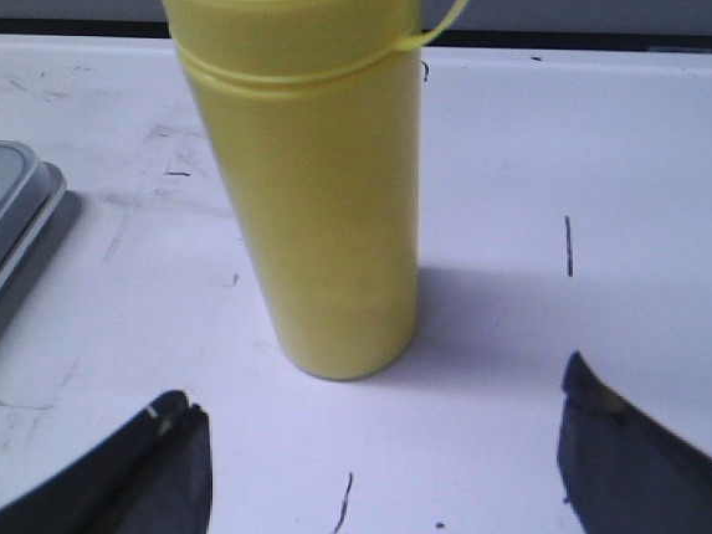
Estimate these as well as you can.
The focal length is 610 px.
### Check the photo: how much farther is the surface at (35, 325) than the surface at (552, 405)? Tell me briefly.
by 4.3cm

### Say the depth of the surface at (247, 190). Tell me briefly.
Close to 17.6cm.

### Measure how far the surface at (35, 325) and the surface at (247, 190) are from each other. Tell me briefly.
Roughly 16.5cm in a straight line.

### Depth reading at the surface at (257, 404)? Answer in a sentence.
I'd say 25.1cm.

### Looking at this photo, what's the depth of the surface at (365, 494)? Tell me briefly.
Approximately 22.6cm.

### How far off is the surface at (434, 260) from whoever took this picture? Answer in a sentence.
It's 29.1cm away.

### Estimate how far the surface at (434, 260) lies from the surface at (351, 280) in the physical scene. Tell me briefly.
9.6cm

